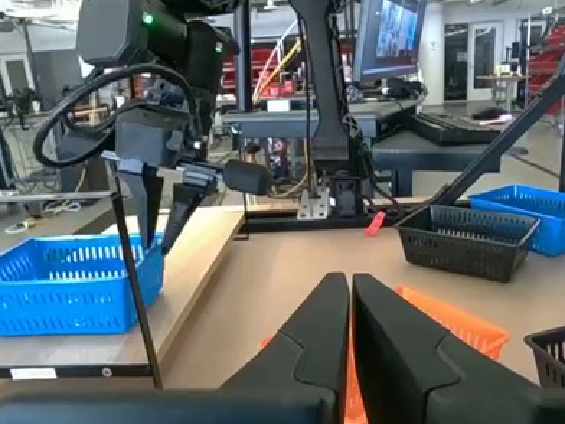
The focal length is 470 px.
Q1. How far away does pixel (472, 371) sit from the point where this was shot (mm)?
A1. About 60 mm

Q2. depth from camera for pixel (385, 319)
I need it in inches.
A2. About 3.1 in

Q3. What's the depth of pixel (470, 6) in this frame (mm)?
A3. About 3538 mm

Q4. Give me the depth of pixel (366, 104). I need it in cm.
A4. About 113.3 cm

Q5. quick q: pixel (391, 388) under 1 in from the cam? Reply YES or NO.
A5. NO

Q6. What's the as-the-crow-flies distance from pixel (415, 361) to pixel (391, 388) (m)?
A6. About 0.008 m

